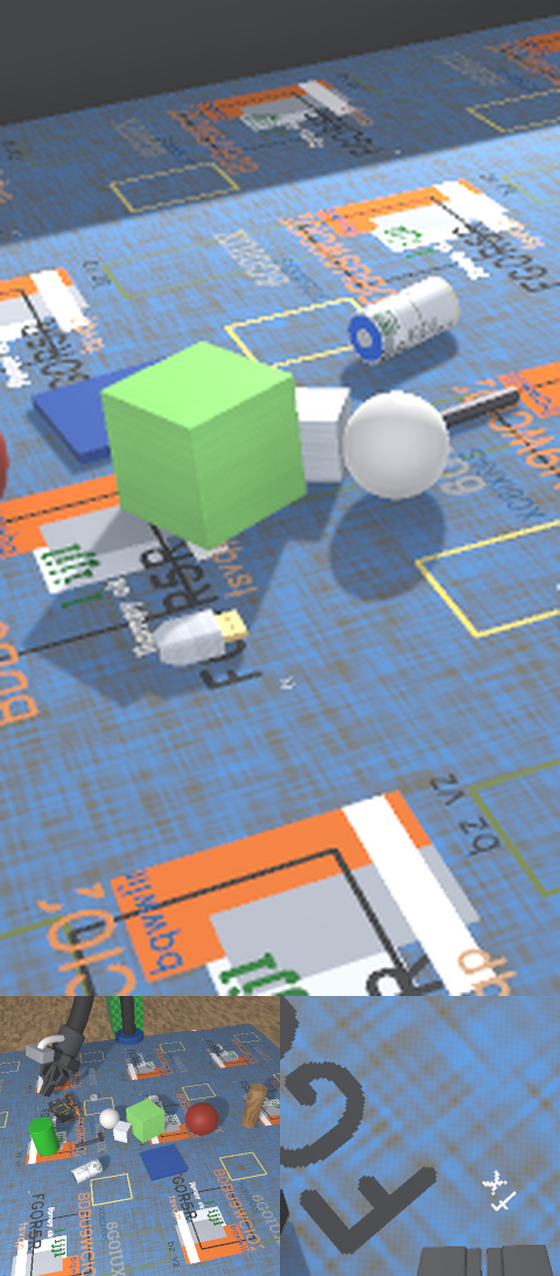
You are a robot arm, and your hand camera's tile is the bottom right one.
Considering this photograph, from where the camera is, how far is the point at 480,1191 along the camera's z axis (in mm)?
127

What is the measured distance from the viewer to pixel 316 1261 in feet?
0.40

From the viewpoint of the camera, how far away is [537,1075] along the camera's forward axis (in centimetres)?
13.3

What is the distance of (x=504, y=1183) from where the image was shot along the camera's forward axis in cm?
12.8

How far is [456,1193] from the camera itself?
12.6 centimetres

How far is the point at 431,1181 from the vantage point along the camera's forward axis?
126 millimetres

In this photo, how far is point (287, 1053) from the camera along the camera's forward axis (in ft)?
0.42

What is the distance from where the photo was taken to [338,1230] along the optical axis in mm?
122
